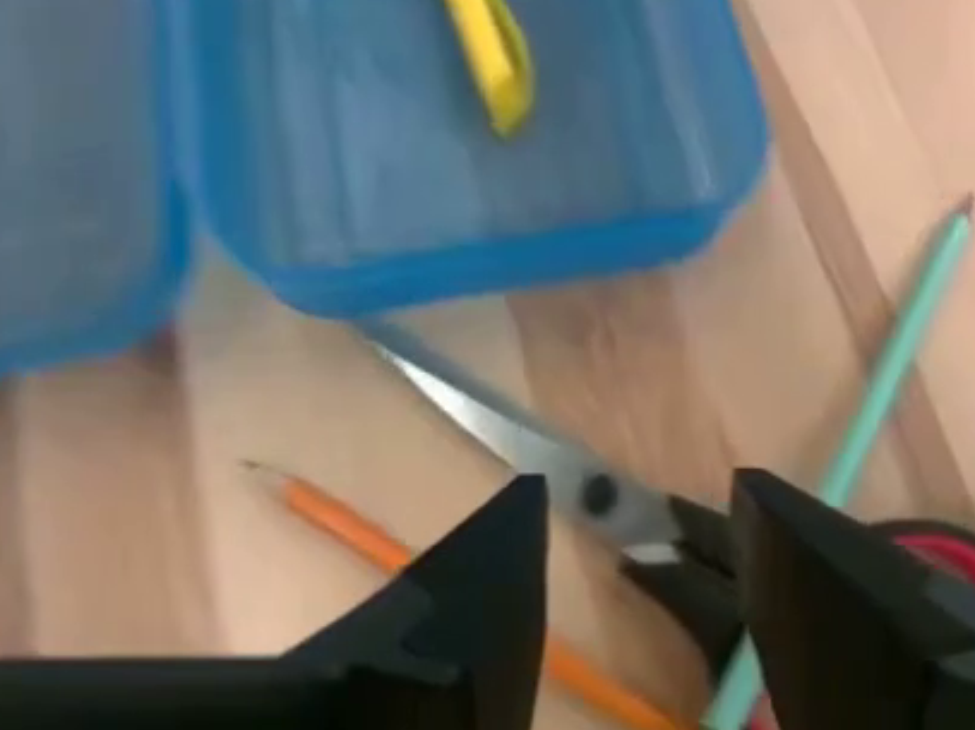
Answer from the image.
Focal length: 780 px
**Question:** In the picture, does the orange pencil located at (310, 503) sit to the left or to the right of the jaws of the gripper?
**Answer:** left

**Question:** Toward which side of the frame must the teal pencil located at (733, 707) be moved to get to the yellow marker located at (488, 27)? Say left or right.
**Answer:** left

**Question:** Would the fingertips overshoot the orange pencil located at (310, 503) if the gripper advanced 20 cm? (yes/no)
**Answer:** yes

**Question:** On the screen, which way vertically is the yellow marker located at (488, 27) from the teal pencil located at (733, 707)? Up or down?
**Answer:** up

